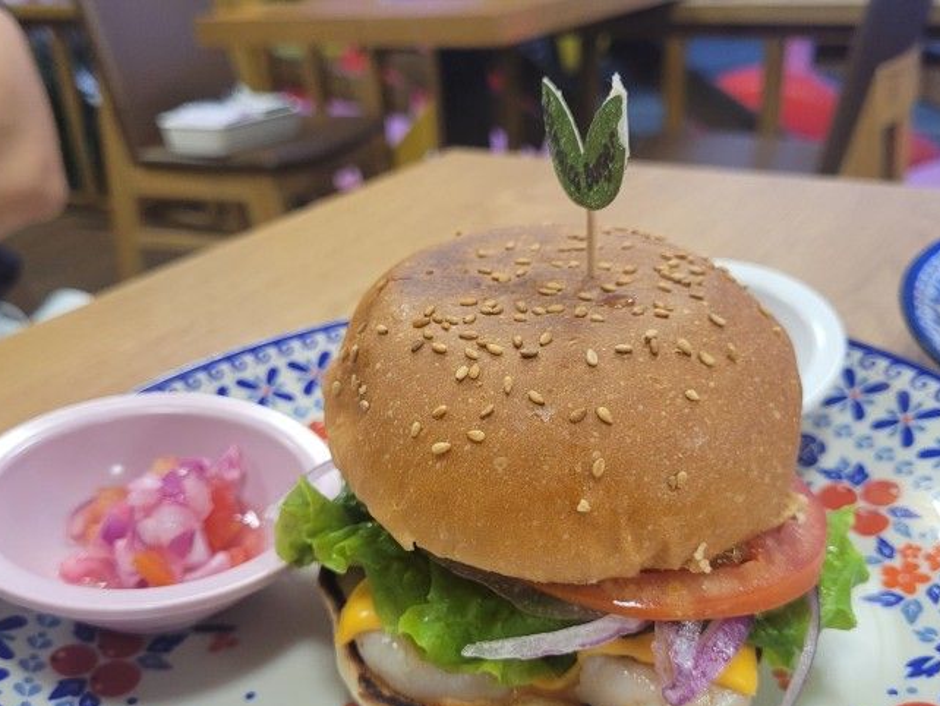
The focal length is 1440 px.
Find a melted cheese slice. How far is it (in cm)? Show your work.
Pixel: (620, 648)
Opposite edges: (341, 615), (757, 677)
Apparent span = √((757 − 341)² + (677 − 615)²) = 421 px
Real span ≈ 9.0 cm
Depth = focal length × real span ÷ apparent span = 1440 × 9.0 ÷ 421 = 30.8 cm
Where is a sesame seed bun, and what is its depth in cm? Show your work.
Pixel: (565, 406)
Opposite edges: (324, 388), (798, 424)
Apparent span = √((798 − 324)² + (424 − 388)²) = 475 px
Real span ≈ 9.9 cm
Depth = focal length × real span ÷ apparent span = 1440 × 9.9 ÷ 475 = 30.0 cm
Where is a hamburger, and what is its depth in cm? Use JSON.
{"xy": [565, 503], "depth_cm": 28.9}
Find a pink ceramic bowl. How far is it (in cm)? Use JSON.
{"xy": [101, 454], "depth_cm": 38.3}
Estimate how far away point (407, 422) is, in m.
0.303
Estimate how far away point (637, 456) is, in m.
0.291
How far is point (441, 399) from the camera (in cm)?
30.1
